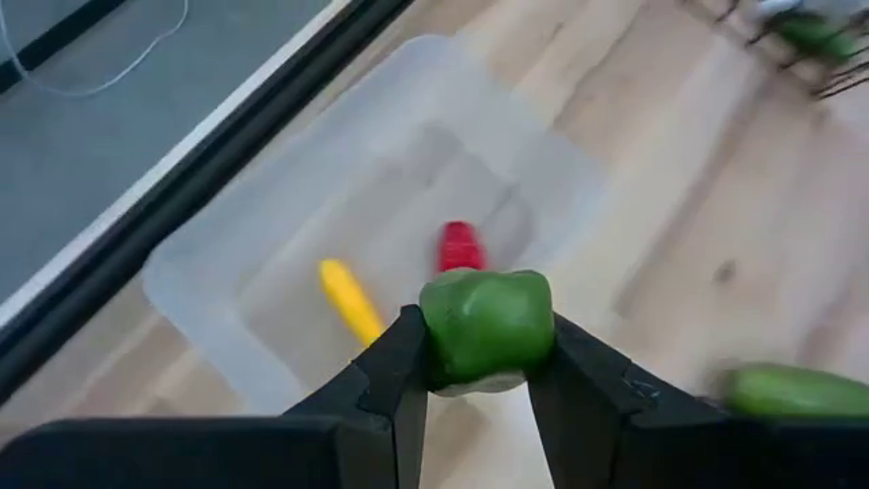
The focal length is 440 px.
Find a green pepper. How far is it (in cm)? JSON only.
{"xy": [486, 307], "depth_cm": 8.5}
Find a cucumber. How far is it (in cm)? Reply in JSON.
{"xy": [770, 389], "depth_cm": 23.2}
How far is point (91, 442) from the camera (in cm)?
3.6
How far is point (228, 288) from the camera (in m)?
0.241
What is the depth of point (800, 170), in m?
0.297
